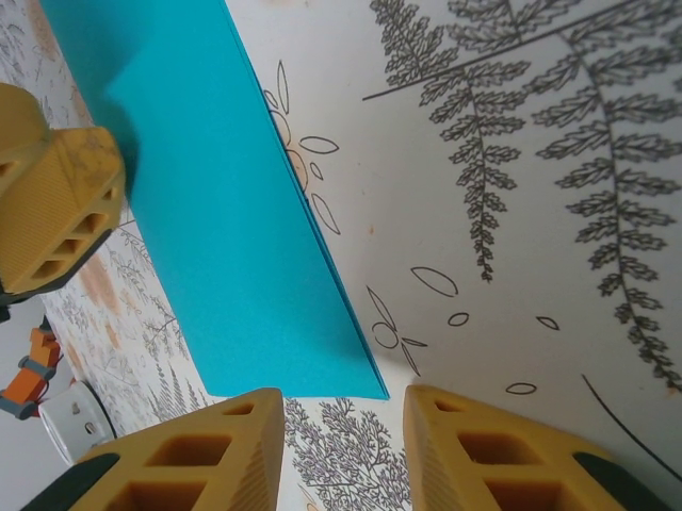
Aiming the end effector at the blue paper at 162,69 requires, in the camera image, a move up.
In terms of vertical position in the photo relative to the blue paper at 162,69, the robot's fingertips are further down.
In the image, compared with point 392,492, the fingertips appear higher.
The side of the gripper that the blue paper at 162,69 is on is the left.
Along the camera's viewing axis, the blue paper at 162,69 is 0.116 metres out.
